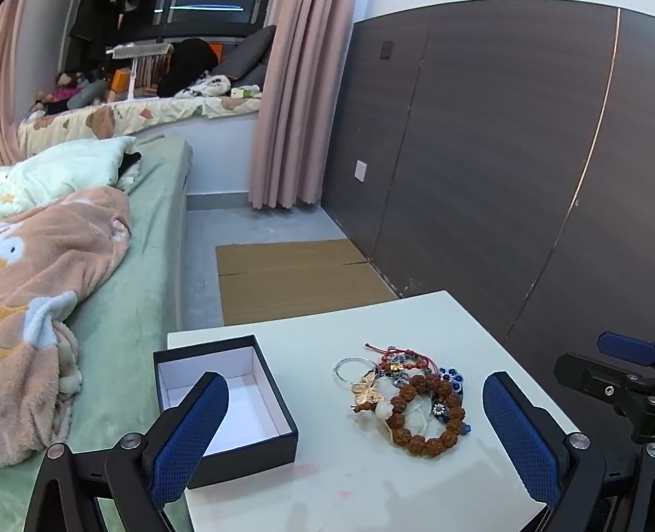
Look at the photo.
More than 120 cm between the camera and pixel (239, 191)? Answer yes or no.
yes
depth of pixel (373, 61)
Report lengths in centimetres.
127.0 cm
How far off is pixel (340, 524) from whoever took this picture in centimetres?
19.4 cm
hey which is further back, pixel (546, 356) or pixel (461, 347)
pixel (546, 356)
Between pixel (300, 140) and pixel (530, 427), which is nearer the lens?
pixel (530, 427)
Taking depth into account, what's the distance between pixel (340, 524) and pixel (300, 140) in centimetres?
164.0 cm
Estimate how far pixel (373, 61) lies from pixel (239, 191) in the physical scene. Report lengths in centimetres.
103.8 cm
